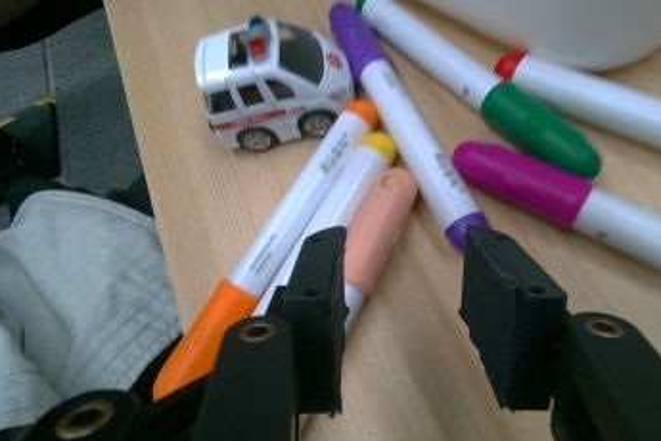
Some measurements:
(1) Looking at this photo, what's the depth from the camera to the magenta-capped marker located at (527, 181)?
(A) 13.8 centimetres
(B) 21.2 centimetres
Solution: (A) 13.8 centimetres
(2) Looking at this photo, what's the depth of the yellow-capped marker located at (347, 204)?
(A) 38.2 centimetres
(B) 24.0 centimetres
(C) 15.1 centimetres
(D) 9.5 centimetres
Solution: (C) 15.1 centimetres
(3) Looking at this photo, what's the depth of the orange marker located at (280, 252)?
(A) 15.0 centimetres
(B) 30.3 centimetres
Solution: (A) 15.0 centimetres
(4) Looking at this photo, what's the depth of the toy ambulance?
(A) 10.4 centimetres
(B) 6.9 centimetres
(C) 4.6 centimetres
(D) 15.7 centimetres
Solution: (D) 15.7 centimetres
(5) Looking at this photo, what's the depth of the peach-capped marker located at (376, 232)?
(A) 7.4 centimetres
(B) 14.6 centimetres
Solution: (B) 14.6 centimetres
